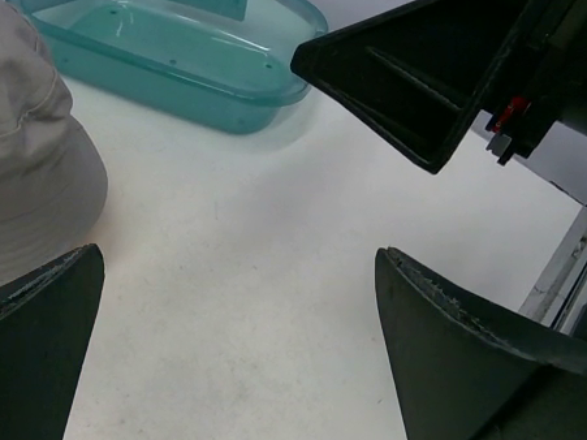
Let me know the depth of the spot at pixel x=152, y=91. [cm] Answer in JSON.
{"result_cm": 57.0}

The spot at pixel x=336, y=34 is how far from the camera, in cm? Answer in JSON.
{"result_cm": 20.2}

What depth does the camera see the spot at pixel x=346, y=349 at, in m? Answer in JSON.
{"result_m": 0.479}

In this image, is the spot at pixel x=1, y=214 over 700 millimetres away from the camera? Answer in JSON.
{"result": false}

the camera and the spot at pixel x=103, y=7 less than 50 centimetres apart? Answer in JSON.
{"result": false}

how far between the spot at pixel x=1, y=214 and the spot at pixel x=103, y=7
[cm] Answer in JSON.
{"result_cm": 47.6}

